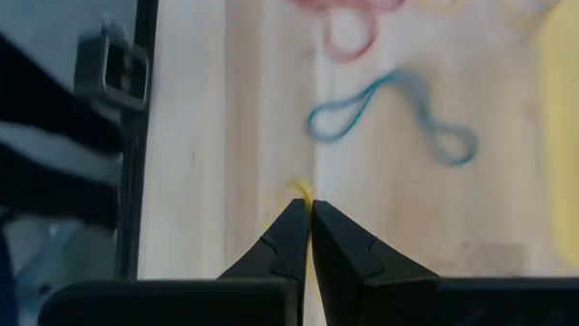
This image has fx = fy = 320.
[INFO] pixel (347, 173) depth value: 0.229 m.
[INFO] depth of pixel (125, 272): 0.246 m.
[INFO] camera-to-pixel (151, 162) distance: 0.256 m.
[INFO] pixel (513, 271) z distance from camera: 0.203 m.
